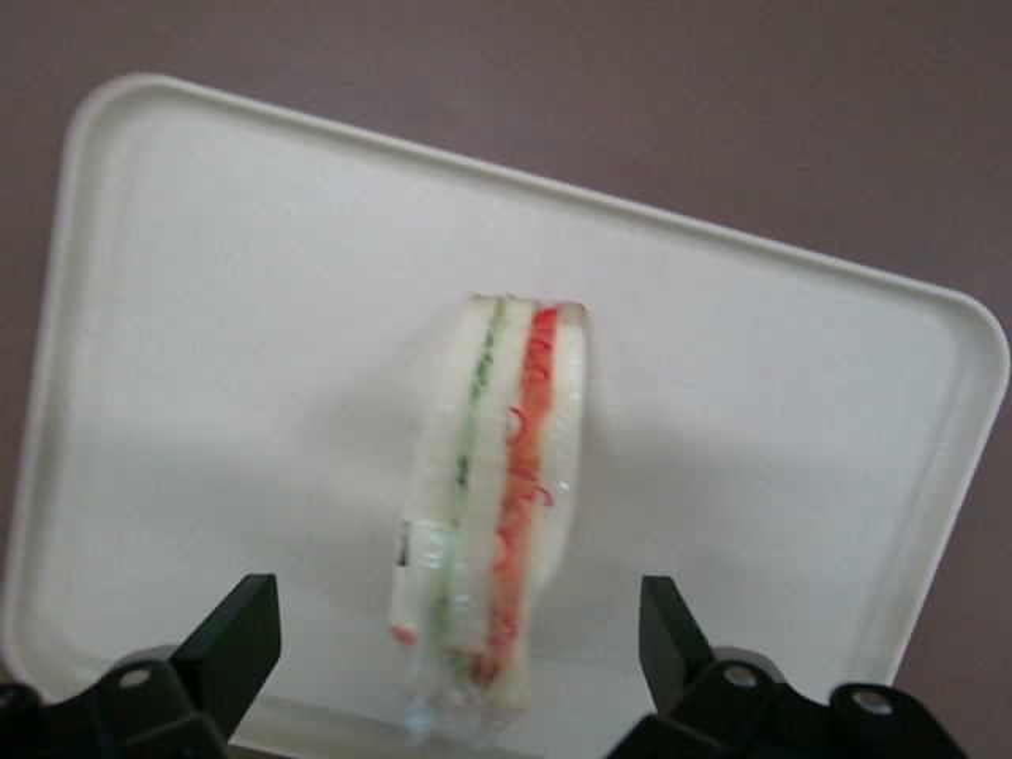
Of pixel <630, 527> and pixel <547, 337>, pixel <547, 337> is higher.
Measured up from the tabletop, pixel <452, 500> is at 5.3 cm.
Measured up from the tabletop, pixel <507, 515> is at 5.4 cm.
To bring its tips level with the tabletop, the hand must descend 10.0 cm.
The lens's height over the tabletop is 25.3 cm.
